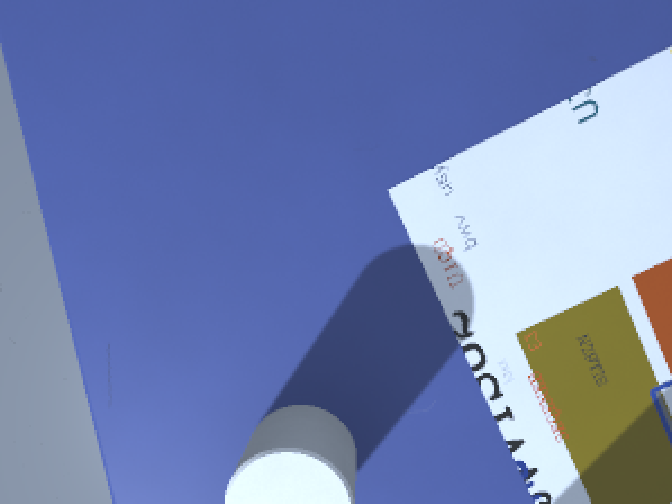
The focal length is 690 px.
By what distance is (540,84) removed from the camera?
21.5 cm

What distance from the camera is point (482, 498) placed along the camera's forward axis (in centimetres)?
22.6

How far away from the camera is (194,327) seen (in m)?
0.225

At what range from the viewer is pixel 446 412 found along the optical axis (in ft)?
0.735

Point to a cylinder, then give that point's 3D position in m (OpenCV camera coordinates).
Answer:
(291, 475), at (-0.013, 0.062, 0.184)

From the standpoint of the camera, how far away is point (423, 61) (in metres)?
0.216

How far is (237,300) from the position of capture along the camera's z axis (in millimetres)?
224

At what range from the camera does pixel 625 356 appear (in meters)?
0.220

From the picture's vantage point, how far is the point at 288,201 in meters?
0.221
